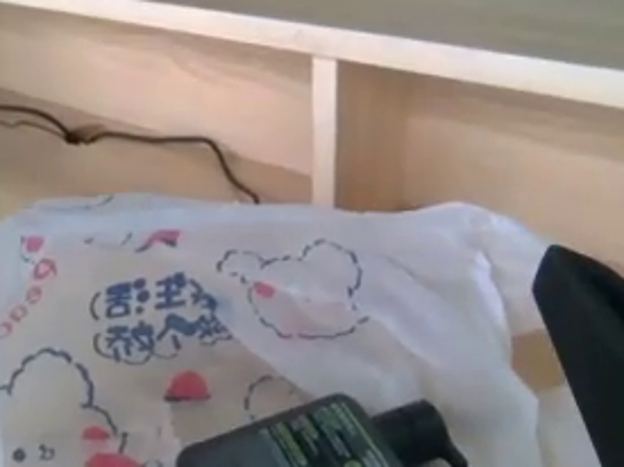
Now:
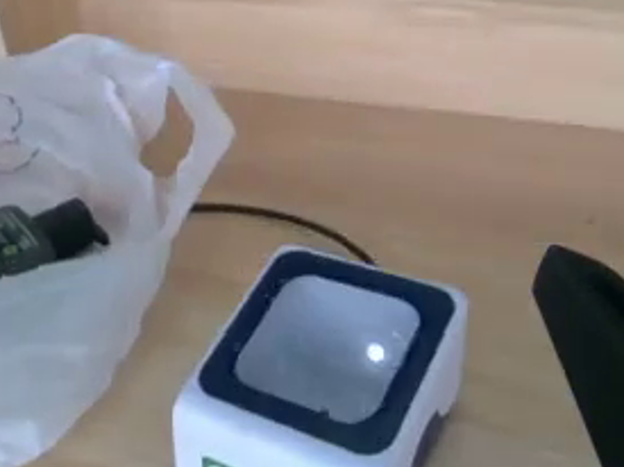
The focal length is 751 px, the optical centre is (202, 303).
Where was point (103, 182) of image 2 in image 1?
[453, 379]
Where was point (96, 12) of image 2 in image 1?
[430, 142]
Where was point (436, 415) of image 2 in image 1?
out of view
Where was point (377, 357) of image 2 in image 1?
out of view
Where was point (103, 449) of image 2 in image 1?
out of view
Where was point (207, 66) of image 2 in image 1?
[558, 227]
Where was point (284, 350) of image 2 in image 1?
out of view
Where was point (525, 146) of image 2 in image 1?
out of view
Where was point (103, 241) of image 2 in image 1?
out of view
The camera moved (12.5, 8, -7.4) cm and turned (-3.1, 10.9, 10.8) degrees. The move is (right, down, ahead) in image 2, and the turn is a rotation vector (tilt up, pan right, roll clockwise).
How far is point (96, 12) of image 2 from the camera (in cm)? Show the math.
Match in image 1: (430, 142)
Lens distortion: small
Without the rotation = (430, 142) rotated by (3.1, -10.9, -10.8) degrees = (247, 79)
Parallax in x = 247 - 96 = 151 px
Pixels from centre = 247 - 202 = 45 px
Depth = (focal length · move right - pixels from centre · move ahead) / parallax = (751 · 12.5 - 45 · (-7.4)) / 151 = (9387.5 - (-333)) / 151 = 9720.5 / 151 = 64.4 cm
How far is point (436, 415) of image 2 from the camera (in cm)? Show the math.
Match in image 1: out of view, so can't triangulate
Estimated depth ≈ 32.4 cm
